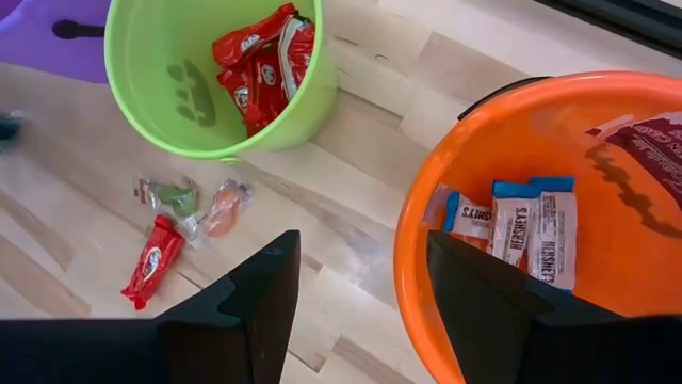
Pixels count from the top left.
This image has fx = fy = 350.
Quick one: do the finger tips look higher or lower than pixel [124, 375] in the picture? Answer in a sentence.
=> In the picture, the finger tips appear higher than pixel [124, 375].
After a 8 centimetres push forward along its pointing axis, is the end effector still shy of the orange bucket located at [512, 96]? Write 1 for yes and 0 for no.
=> 0
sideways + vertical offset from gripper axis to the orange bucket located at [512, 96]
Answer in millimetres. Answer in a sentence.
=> The alignment correction needed for the orange bucket located at [512, 96] in the end effector's frame is 65 millimetres to the right and 41 millimetres up.
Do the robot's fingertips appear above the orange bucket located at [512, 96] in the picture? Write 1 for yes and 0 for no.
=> 0.
